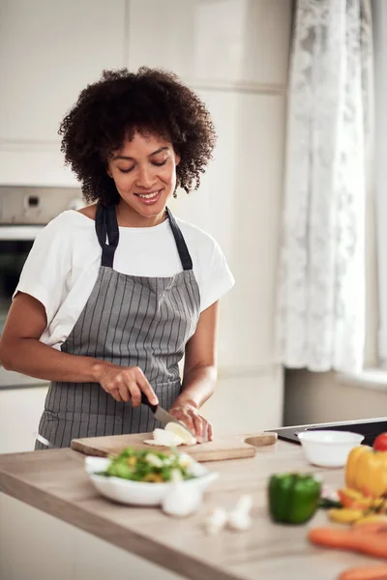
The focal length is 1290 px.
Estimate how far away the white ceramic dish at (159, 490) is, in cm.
210.7
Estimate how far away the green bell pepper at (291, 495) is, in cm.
205.7
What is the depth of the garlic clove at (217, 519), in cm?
201.2
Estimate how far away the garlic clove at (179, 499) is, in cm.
207.6
